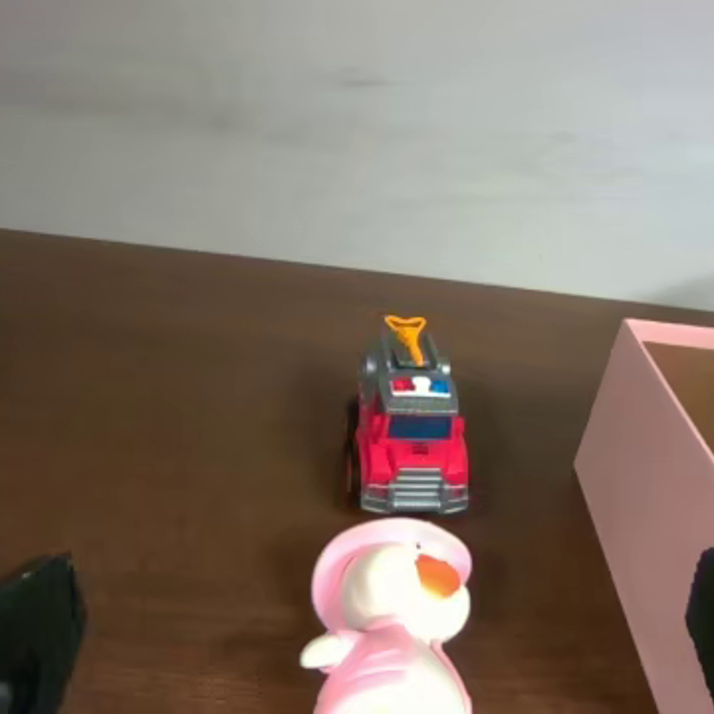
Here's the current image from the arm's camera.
Exercise: find the lateral displacement from the fingertips to the pale toy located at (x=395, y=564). In millimetres, please. Leave out the unit. Count right as positive.
+3

How much further along its pointing direction must the tool tip go to reach the level of the toy truck? In millimetres, please. Leave out the unit.
194

The pale toy — depth? In millimetres, please. Leave out the unit.
251

